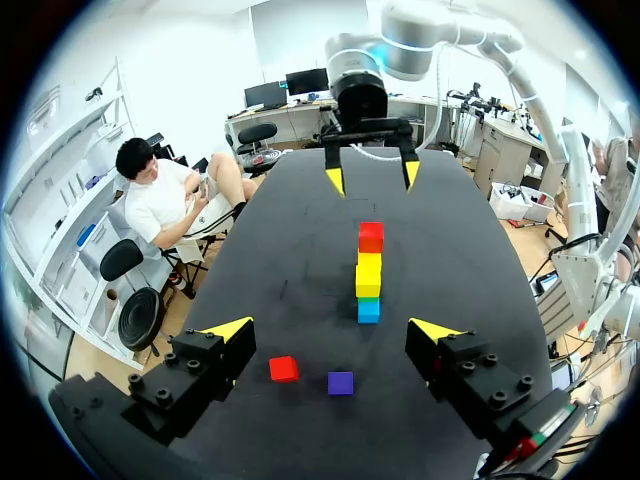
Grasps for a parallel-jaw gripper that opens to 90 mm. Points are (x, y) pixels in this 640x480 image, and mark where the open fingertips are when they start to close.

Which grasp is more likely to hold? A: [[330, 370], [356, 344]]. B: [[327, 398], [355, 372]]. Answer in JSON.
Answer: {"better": "B", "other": "finger_hits_object"}

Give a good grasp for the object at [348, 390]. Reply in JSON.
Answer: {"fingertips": [[322, 385], [360, 384]]}

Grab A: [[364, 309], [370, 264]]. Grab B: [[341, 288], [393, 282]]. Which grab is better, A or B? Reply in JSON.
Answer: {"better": "B", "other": "finger_hits_object"}

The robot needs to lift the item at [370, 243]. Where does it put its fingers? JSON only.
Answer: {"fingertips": [[350, 255], [390, 260]]}

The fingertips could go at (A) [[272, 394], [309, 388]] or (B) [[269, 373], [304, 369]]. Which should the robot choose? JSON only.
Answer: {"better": "B", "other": "misses"}

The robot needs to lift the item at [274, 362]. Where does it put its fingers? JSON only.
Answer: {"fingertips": [[268, 373], [305, 368]]}

